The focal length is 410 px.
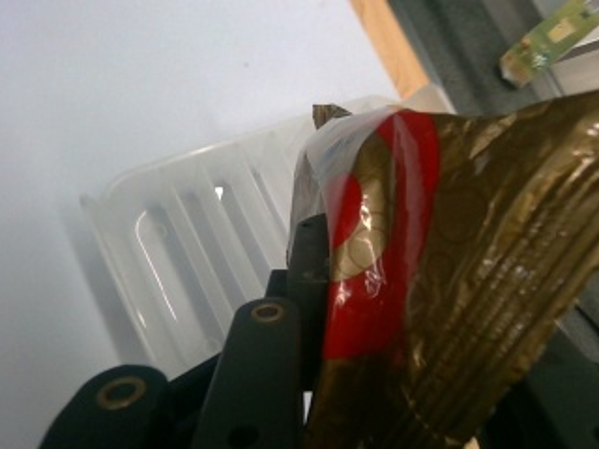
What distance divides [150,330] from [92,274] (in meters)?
0.053

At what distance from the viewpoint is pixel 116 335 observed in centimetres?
27.3

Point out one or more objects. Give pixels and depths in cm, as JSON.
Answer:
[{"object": "ribbed bin", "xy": [189, 251], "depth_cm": 29.7}, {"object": "foil packet", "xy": [459, 272], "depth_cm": 5.8}]

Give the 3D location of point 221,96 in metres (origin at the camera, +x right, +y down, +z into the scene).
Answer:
(-0.062, -0.104, 0.336)

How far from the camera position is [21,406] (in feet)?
0.826

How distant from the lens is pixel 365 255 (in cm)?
7.2

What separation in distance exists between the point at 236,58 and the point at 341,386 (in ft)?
1.081

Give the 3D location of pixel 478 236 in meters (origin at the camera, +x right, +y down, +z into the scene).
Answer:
(0.026, 0.002, 0.057)

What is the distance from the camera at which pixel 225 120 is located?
0.331 metres

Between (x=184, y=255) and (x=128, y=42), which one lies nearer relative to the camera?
(x=184, y=255)

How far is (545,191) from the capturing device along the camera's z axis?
5.3cm

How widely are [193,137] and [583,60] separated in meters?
1.781

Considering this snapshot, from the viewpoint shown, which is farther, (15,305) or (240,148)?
(240,148)

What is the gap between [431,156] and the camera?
2.64 inches

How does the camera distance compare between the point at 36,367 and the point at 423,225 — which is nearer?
the point at 423,225

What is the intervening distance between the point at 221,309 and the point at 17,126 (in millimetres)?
186

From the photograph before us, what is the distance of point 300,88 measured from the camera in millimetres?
358

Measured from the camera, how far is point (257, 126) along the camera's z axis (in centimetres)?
33.8
